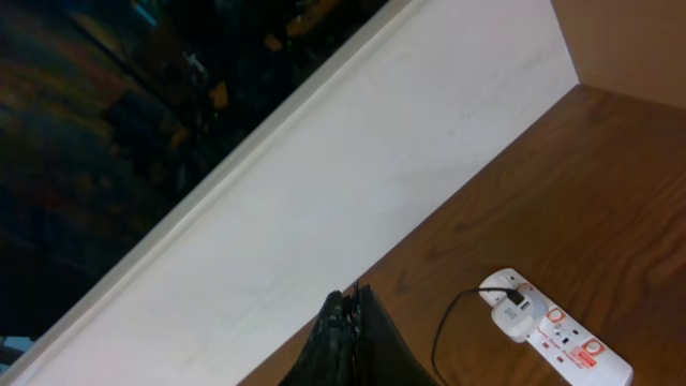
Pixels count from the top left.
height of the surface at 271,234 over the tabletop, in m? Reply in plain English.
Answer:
It's 0.23 meters up.
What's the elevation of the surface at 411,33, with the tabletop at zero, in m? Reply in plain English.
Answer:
Its height is 0.34 meters.
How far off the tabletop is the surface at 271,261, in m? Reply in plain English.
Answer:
Its height is 0.19 meters.
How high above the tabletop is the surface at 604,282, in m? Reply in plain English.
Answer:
It's 0.00 meters up.
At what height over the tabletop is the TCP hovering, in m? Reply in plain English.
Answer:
I'd estimate 0.50 meters.
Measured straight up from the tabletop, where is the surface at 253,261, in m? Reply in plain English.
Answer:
It's 0.22 meters up.
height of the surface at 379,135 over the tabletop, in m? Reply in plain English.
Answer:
Its height is 0.24 meters.
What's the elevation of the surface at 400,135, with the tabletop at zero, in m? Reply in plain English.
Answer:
It's 0.21 meters up.
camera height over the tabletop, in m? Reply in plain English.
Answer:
The camera is at 0.57 meters.
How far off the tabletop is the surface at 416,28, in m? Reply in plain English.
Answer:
Its height is 0.34 meters.
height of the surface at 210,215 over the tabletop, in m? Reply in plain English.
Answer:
It's 0.34 meters up.
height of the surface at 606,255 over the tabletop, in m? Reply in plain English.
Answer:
Its height is 0.00 meters.
